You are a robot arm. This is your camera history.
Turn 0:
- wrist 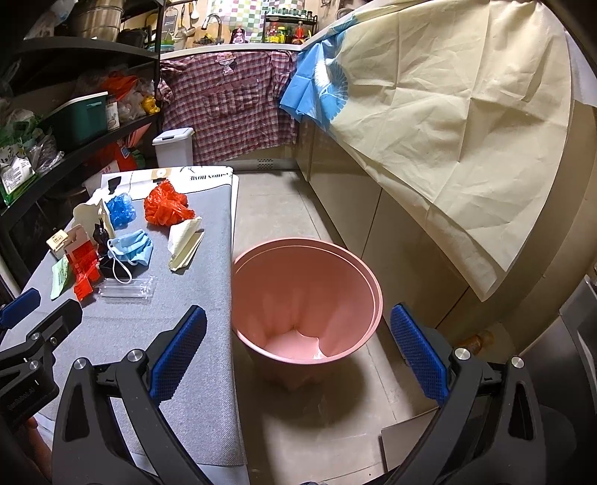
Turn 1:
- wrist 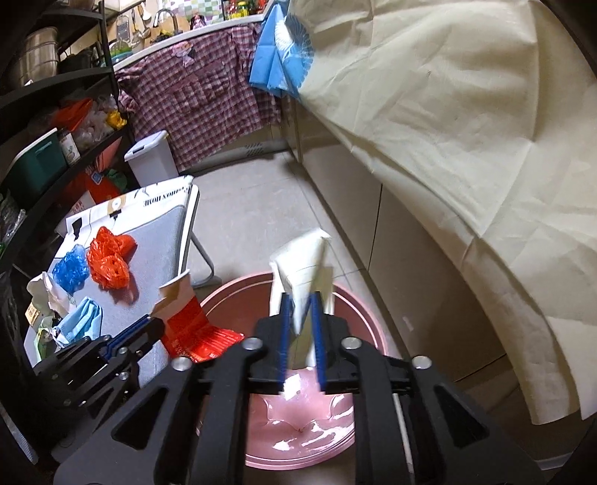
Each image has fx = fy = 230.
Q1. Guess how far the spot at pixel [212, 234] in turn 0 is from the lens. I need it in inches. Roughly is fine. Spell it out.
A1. fourteen inches

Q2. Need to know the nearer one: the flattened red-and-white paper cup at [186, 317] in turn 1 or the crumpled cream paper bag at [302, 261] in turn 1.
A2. the crumpled cream paper bag

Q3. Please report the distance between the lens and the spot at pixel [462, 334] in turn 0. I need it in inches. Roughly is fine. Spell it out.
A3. ten inches

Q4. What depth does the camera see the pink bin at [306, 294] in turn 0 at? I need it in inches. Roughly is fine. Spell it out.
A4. nineteen inches

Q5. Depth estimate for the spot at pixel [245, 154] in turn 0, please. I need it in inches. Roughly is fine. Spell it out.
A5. fifty-two inches

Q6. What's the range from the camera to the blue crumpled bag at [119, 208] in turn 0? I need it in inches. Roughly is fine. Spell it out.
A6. fourteen inches

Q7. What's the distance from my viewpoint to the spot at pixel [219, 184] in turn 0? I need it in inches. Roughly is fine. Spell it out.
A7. twenty inches

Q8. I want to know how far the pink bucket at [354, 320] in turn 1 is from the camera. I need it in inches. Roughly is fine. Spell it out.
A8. eleven inches

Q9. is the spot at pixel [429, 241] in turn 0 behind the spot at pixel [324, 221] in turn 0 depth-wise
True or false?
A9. false

